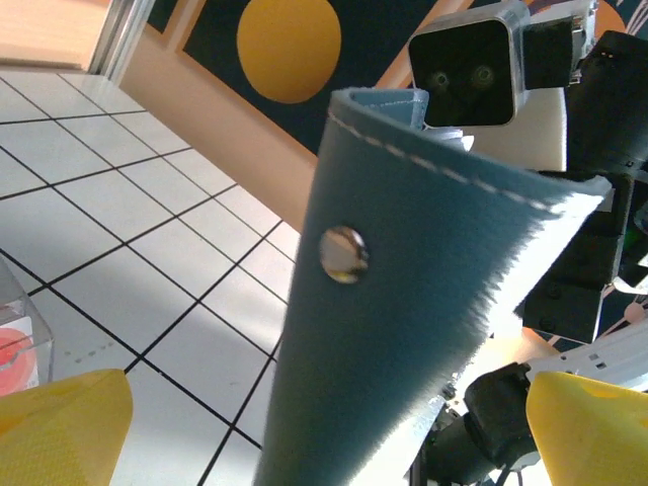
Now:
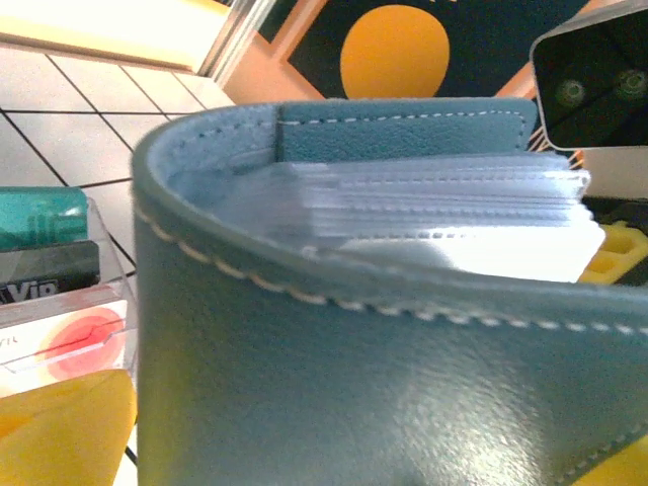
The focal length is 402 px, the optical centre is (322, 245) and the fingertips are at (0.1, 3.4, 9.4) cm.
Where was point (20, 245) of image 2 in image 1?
out of view
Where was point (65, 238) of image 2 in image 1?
out of view
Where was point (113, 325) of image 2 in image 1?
[19, 344]
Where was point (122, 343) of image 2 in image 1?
[32, 360]
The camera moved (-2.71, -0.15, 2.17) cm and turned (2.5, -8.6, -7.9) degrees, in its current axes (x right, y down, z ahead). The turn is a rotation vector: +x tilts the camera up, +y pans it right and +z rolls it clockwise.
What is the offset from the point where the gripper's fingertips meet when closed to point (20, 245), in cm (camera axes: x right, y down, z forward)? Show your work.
In image 1: out of view, so can't triangulate
Depth ≈ 24.2 cm
Right of the camera ≈ -18.4 cm
Down from the camera ≈ 0.0 cm
Offset = (right, down, depth) - fingertips = (-18.4, 0.0, 24.2) - (0.1, 3.4, 9.4) = (-18.5, -3.4, 14.8) cm
Between the fingers? no
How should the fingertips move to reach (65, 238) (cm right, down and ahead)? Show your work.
In image 1: out of view, so can't triangulate
Depth ≈ 26.2 cm
Right of the camera ≈ -16.9 cm
Down from the camera ≈ -0.5 cm
Offset = (right, down, depth) - fingertips = (-16.9, -0.5, 26.2) - (0.1, 3.4, 9.4) = (-17.0, -3.9, 16.8) cm
Between the fingers? no
